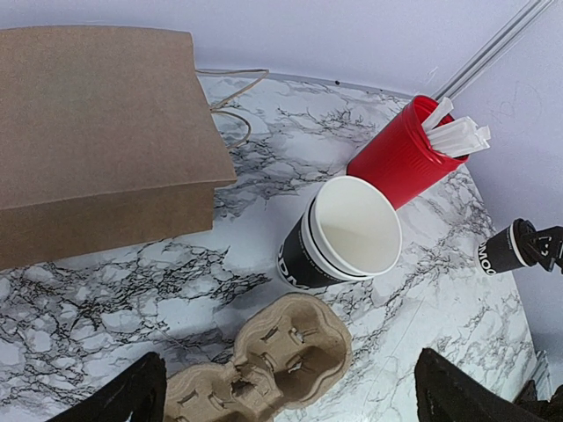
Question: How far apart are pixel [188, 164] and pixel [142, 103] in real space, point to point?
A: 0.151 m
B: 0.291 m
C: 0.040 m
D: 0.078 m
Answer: D: 0.078 m

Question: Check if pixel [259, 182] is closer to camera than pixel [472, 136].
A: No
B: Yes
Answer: A: No

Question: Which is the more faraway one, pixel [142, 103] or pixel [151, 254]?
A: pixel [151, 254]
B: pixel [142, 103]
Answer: A: pixel [151, 254]

